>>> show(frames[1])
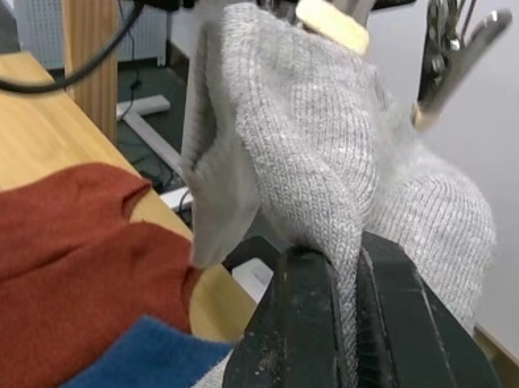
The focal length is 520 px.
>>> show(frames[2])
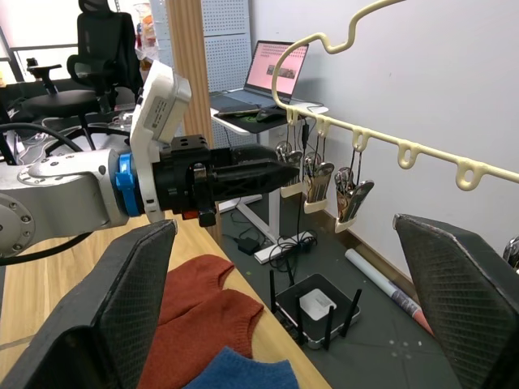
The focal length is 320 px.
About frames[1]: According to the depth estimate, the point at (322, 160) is 0.104m from the camera.
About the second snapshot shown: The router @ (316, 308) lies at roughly 1.034m from the camera.
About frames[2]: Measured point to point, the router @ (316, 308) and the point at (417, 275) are 1.015m apart.
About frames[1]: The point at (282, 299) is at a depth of 0.073m.
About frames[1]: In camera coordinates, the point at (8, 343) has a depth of 0.279m.
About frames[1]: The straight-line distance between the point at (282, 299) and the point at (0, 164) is 0.386m.
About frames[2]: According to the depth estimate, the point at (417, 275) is 0.093m from the camera.
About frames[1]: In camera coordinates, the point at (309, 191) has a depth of 0.089m.
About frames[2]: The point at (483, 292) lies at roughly 0.065m from the camera.
